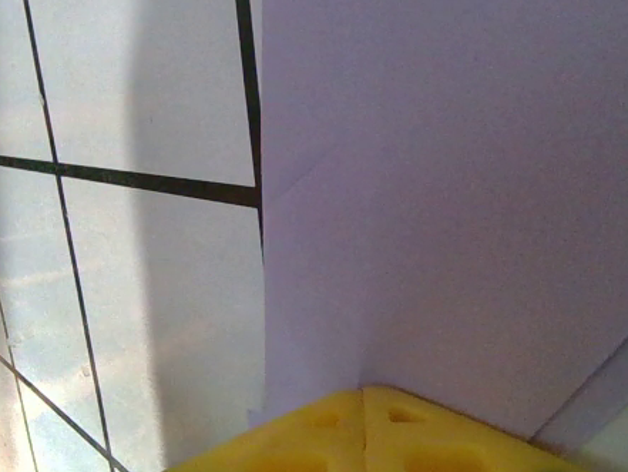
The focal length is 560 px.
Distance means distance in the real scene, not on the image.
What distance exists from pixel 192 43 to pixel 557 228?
0.076 m

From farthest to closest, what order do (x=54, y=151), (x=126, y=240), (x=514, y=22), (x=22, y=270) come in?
1. (x=22, y=270)
2. (x=54, y=151)
3. (x=126, y=240)
4. (x=514, y=22)

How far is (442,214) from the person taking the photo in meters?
0.075

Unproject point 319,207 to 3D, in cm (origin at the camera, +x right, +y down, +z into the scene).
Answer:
(0.1, -0.5, 9.3)

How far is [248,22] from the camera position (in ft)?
0.309

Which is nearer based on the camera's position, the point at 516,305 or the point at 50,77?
the point at 516,305

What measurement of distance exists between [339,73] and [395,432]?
0.051 meters

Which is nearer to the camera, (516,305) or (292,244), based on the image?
(516,305)

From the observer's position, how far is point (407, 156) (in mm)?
77

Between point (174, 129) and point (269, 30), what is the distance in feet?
0.123

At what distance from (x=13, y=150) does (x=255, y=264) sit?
134 mm

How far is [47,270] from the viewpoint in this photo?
0.662 ft

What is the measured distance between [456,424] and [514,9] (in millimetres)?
53

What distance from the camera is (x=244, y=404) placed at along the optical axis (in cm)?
12.6

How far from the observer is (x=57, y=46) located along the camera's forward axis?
15.3 centimetres

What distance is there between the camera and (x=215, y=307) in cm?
12.5

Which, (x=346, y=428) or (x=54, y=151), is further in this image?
(x=54, y=151)

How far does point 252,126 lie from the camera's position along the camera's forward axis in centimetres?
10.0

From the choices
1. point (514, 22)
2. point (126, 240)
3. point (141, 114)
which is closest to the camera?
point (514, 22)

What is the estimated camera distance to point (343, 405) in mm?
84

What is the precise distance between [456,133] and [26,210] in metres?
0.180

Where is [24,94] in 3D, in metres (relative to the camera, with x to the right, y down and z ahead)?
(-0.090, -0.044, 0.179)

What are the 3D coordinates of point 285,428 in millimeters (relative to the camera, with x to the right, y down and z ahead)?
(-4, 26, 78)
